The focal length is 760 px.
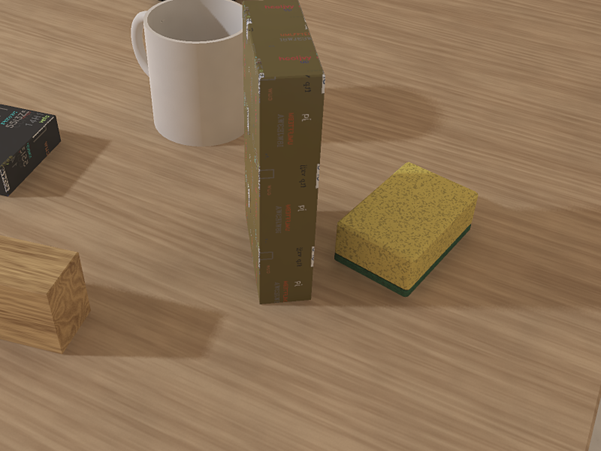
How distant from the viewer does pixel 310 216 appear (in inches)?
18.11

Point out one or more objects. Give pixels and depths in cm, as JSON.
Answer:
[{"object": "box", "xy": [281, 146], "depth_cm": 42.3}, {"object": "mug", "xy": [194, 69], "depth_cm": 59.3}, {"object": "sponge", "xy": [405, 228], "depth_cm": 51.5}]

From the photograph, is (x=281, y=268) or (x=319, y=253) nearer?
(x=281, y=268)

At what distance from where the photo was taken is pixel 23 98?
27.11 inches

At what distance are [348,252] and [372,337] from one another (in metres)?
0.07

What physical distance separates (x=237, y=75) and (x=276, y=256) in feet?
0.65

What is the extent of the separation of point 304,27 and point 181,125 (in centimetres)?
21.8

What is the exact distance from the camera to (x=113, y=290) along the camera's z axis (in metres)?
0.51

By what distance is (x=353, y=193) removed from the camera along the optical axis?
0.60 meters

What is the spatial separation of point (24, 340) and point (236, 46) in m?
0.28

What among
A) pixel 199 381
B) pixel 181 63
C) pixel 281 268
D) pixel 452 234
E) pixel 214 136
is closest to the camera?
pixel 199 381

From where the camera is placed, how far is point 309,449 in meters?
0.42

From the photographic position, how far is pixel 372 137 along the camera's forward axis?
66.0 cm

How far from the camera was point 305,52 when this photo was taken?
0.41 metres

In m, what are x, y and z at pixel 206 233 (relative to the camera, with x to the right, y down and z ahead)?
(-0.069, 0.006, 0.557)

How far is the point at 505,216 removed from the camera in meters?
0.58

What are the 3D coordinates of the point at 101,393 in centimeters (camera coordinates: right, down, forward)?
(-11.8, 9.9, 44.6)

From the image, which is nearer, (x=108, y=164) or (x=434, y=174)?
(x=434, y=174)
